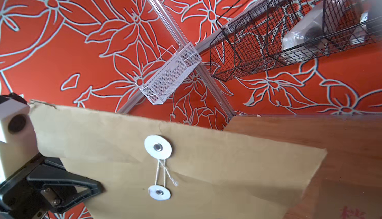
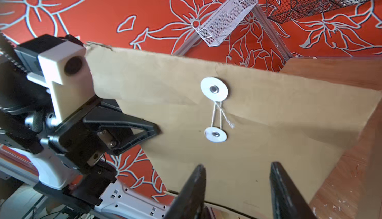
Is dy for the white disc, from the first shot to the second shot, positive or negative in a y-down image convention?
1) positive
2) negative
2) negative
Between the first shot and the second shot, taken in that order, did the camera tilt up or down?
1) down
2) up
1) down
